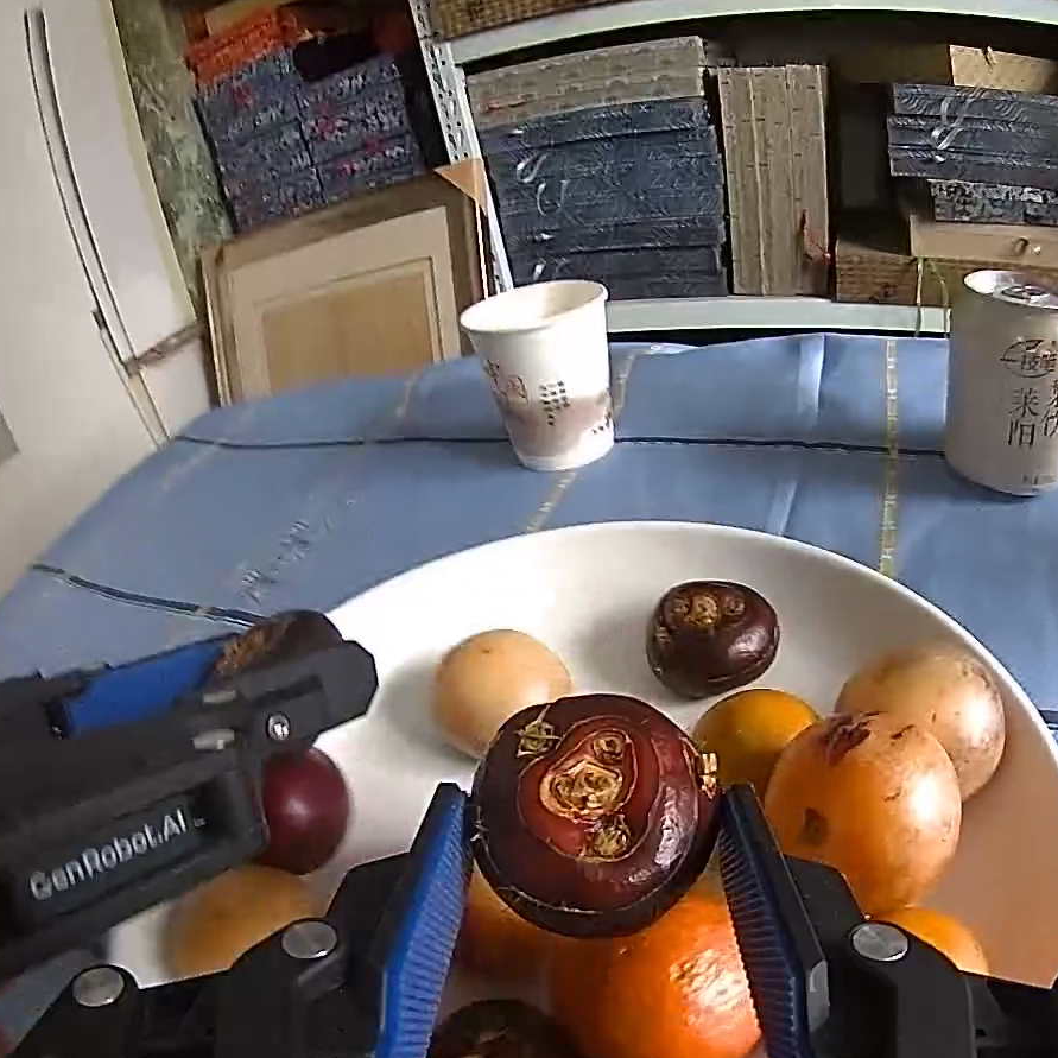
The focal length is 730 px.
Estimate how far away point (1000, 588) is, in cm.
24.8
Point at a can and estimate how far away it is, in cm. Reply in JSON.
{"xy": [1019, 336], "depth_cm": 24.1}
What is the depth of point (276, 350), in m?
1.251
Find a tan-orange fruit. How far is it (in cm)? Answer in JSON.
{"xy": [861, 792], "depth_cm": 13.2}
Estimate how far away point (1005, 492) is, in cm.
28.5
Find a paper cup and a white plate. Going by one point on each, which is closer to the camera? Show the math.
Paper cup: at (537, 342), depth ≈ 31.8 cm
White plate: at (583, 588), depth ≈ 25.6 cm
Compare the depths: 25.6 < 31.8
Closer to the camera: white plate
